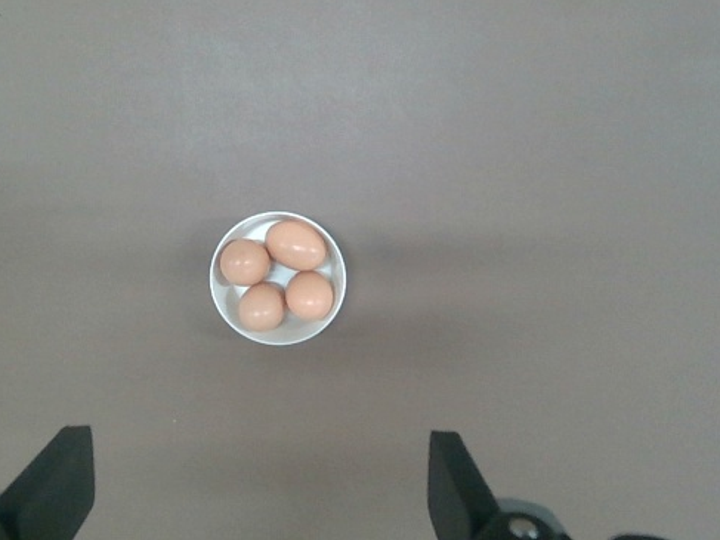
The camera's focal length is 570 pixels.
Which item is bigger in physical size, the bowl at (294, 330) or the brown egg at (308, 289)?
The bowl.
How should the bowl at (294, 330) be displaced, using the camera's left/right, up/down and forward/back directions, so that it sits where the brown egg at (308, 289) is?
Right by 1.2 centimeters, up by 3.8 centimeters, back by 1.2 centimeters.
